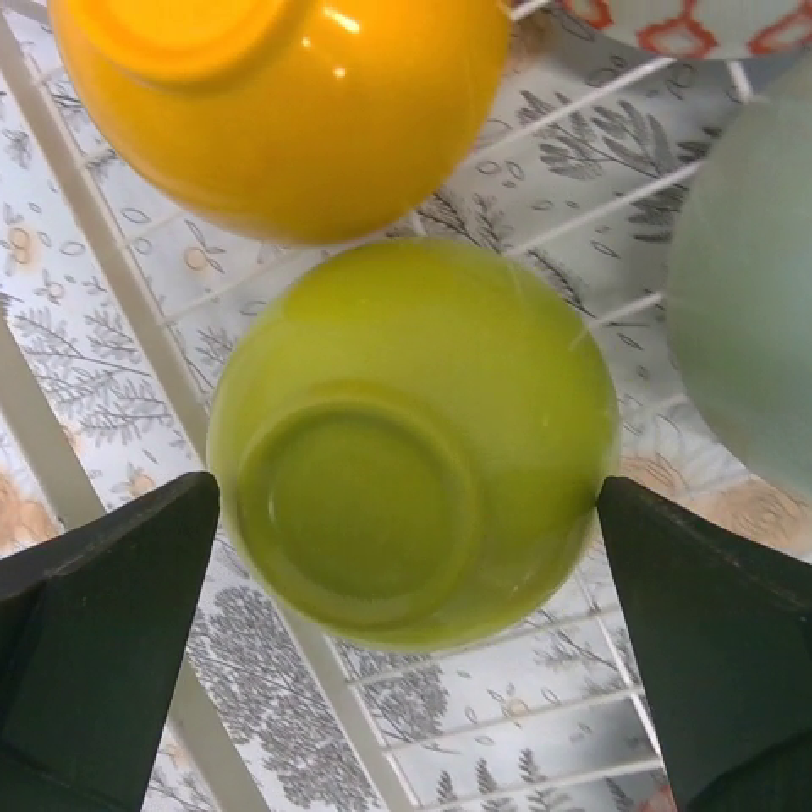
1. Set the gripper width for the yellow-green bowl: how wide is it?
86mm
